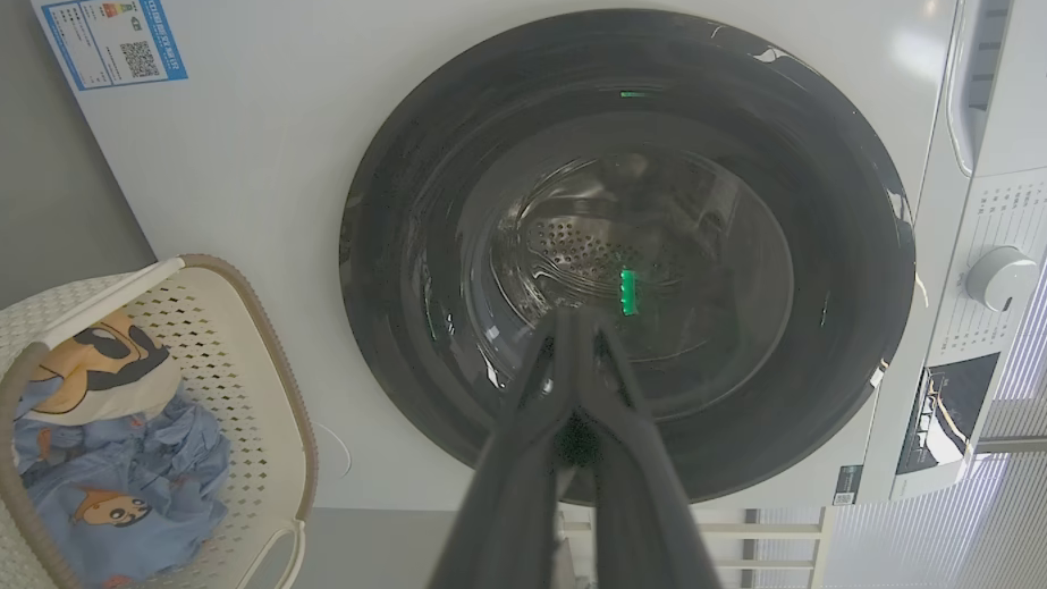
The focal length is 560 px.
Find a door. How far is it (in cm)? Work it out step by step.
Position in the image: (430, 202)
Opposite edges: (345, 203), (908, 292)
Size in the image = √((908 − 345)² + (292 − 203)²) = 570 px
Actual size ≈ 46.3 cm
Distance from the camera = focal length × actual size ÷ size in the image = 560 × 46.3 ÷ 570 = 45.5 cm
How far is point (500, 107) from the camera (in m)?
0.41
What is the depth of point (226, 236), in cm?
50.4
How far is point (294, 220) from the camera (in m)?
0.49
